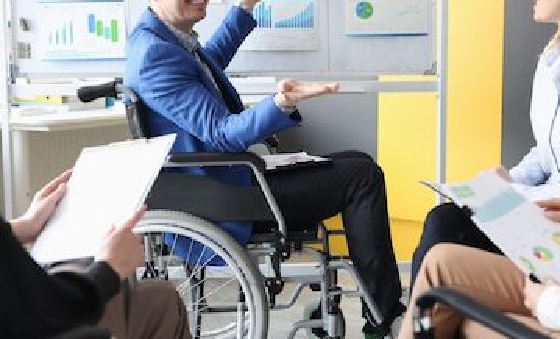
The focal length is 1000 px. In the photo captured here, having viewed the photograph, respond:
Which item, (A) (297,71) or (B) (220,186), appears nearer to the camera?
(B) (220,186)

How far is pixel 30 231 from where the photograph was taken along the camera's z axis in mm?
1715

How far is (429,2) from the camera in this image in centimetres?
309

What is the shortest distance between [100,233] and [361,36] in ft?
5.51

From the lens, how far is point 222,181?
254cm

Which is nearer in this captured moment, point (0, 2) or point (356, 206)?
point (356, 206)

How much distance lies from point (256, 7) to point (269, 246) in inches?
36.3

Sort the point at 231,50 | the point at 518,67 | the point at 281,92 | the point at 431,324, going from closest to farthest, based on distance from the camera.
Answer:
the point at 431,324 → the point at 281,92 → the point at 231,50 → the point at 518,67

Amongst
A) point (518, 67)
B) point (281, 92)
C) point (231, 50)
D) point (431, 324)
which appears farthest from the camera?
point (518, 67)

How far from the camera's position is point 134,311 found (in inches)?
68.1

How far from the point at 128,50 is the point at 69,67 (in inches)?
23.0

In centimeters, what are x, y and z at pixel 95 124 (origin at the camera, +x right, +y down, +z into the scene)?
(-69, -17, 378)

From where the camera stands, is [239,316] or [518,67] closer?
[239,316]

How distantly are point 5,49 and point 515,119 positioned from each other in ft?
6.00

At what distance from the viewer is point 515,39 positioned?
3658 mm

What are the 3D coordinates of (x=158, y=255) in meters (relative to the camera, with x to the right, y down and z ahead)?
(-0.31, 0.22, 2.56)

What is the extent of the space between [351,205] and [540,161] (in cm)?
51

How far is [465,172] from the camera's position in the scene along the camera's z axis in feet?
12.5

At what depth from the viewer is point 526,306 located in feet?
5.42

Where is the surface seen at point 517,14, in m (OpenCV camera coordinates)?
(0.86, -0.56, 3.63)

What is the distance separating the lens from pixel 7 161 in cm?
323

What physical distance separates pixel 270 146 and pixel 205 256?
0.54 metres

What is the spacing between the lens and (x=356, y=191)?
8.44ft
